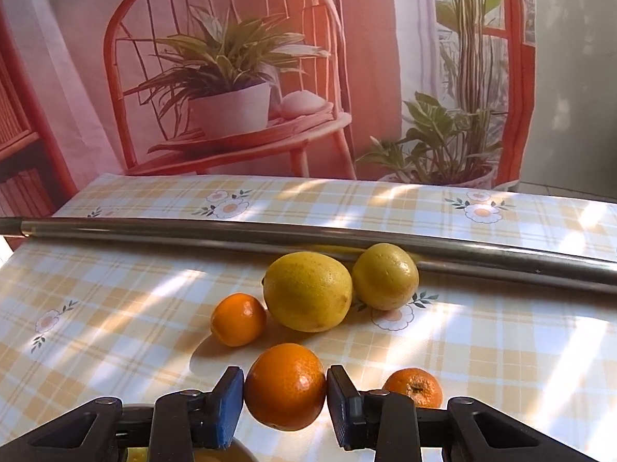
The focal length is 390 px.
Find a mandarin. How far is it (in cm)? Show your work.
Position in the image: (238, 319)
Endpoints: (217, 339), (259, 301)
Size in the image = √((259 − 217)² + (339 − 301)²) = 57 px
Real size ≈ 3.9 cm
Depth = focal length × real size / size in the image = 390 × 3.9 / 57 = 26.7 cm
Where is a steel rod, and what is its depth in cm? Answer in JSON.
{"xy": [250, 229], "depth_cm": 33.9}
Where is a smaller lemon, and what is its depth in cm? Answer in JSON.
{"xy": [385, 277], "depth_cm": 25.5}
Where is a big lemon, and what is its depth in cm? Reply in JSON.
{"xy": [307, 292], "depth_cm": 24.9}
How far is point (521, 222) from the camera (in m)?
0.328
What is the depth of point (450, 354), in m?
0.241
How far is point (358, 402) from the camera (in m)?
0.103
